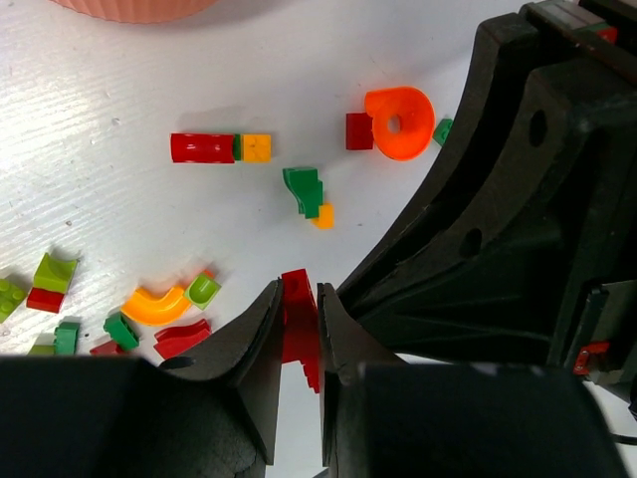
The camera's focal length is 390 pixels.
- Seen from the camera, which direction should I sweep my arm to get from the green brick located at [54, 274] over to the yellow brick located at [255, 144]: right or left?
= right
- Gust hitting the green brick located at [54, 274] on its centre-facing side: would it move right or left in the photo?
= left
